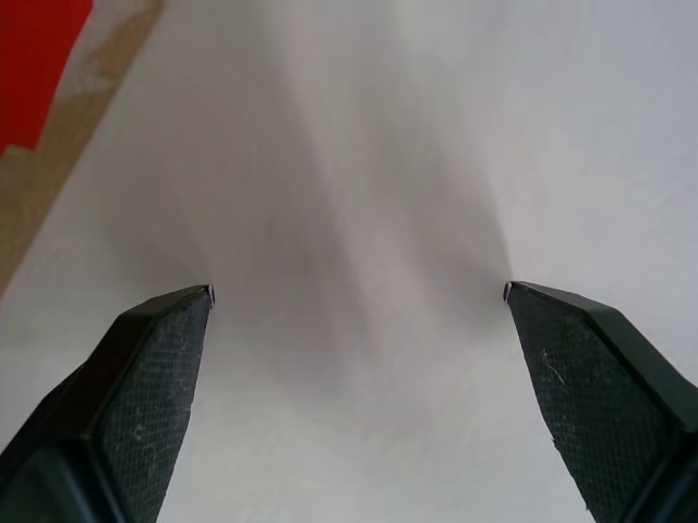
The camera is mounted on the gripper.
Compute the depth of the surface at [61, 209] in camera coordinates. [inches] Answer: Estimated at 3.9in.
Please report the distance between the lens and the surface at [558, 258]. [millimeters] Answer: It's about 105mm away.
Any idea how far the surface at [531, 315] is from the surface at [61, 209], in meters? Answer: Just about 0.108m.
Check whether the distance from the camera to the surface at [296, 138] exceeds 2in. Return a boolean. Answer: true
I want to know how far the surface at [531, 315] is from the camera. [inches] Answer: Close to 3.5in.
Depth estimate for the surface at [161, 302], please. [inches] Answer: Its depth is about 3.3in.
